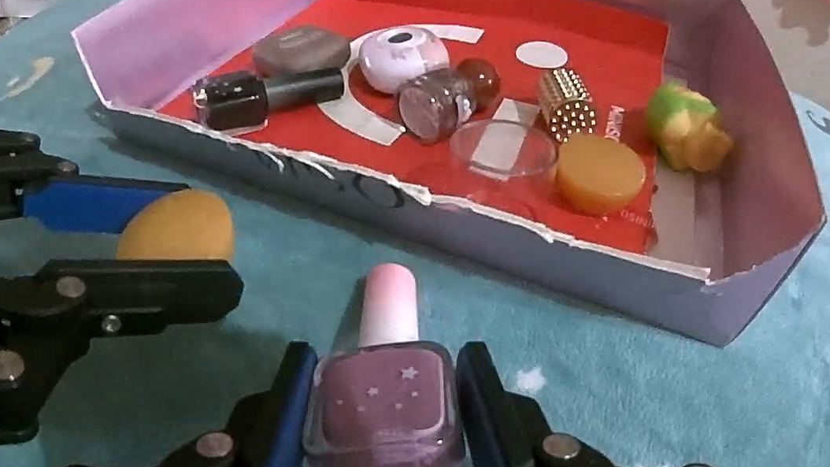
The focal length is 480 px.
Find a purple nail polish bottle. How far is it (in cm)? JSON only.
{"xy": [381, 424], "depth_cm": 9.8}
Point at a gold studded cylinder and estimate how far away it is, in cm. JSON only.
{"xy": [569, 111], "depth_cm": 20.2}
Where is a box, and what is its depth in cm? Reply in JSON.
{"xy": [735, 228], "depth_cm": 16.1}
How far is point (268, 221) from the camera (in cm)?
19.2
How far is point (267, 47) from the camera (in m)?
0.260
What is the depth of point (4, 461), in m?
0.120
